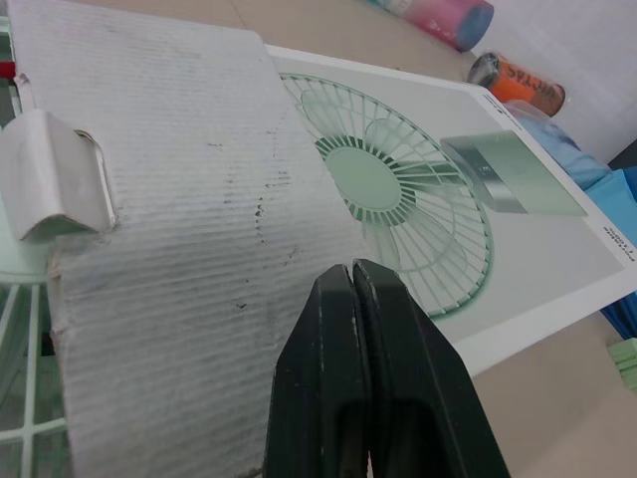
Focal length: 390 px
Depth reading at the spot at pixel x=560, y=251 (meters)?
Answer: around 0.170 m
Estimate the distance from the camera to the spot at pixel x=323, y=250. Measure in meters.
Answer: around 0.111 m
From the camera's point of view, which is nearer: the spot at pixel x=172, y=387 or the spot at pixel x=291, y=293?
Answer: the spot at pixel x=172, y=387
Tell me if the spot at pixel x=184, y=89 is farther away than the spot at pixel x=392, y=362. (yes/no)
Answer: yes
